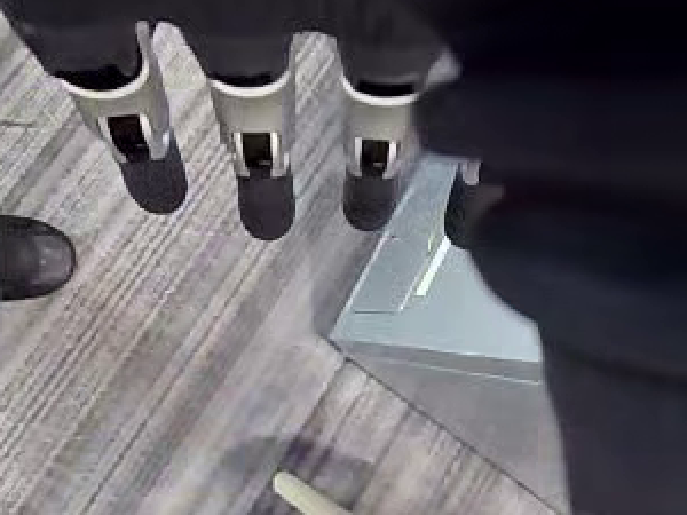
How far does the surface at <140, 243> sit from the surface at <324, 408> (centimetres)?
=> 24 cm
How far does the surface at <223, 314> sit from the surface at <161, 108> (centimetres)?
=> 52 cm
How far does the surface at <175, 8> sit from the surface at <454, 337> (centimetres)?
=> 45 cm
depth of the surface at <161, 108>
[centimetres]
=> 14 cm
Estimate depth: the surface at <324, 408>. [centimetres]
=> 69 cm
